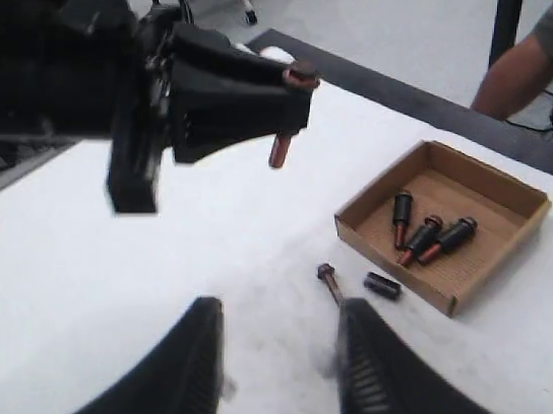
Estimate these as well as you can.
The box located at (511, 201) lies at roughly 52.6 centimetres from the camera.
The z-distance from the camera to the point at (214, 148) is 25.5 centimetres.
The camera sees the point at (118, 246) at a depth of 61.1 centimetres.
